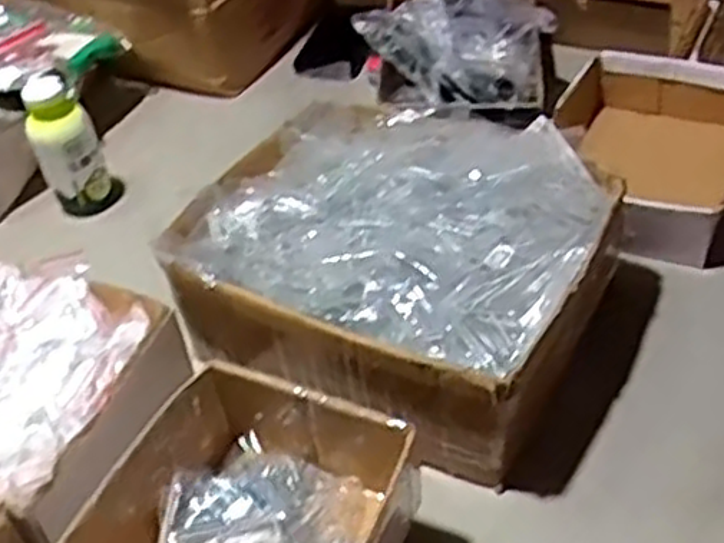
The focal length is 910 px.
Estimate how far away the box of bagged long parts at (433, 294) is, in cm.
76.3
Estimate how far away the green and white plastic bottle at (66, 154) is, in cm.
93.1
